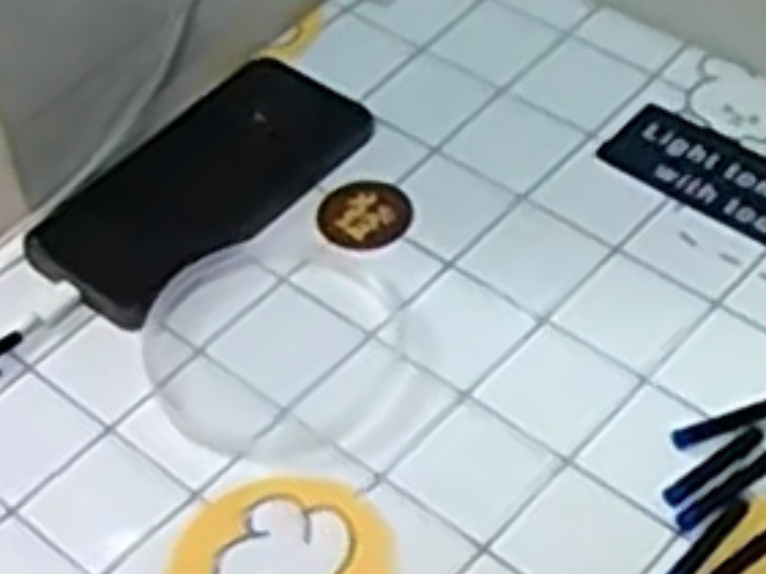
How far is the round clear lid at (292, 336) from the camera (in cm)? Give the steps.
Edges: (142, 349), (407, 349)
Physical size ≈ 10.4 cm
Size in pixels = 407 - 142 = 265 px
Focal length ≈ 1580 px
Distance = focal length · physical size / size in pixels = 1580 · 10.4 / 265 = 62.0 cm
